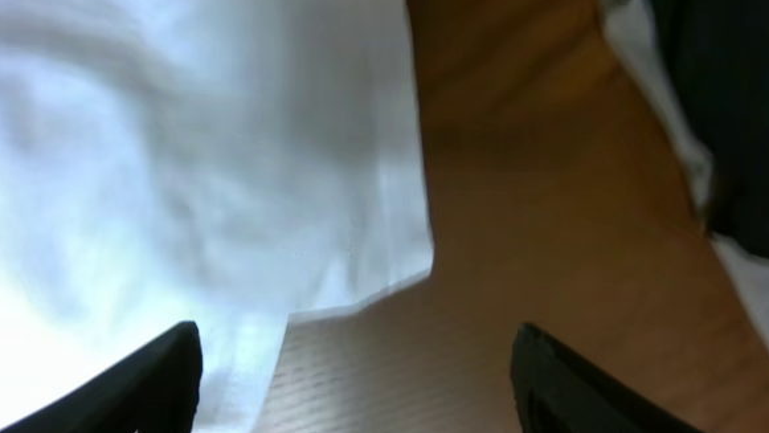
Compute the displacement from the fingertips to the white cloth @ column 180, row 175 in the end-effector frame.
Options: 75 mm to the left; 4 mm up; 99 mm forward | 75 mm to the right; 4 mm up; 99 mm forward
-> 75 mm to the left; 4 mm up; 99 mm forward
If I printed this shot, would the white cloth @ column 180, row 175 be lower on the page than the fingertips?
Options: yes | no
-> no
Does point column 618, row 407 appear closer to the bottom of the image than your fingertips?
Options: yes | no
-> yes
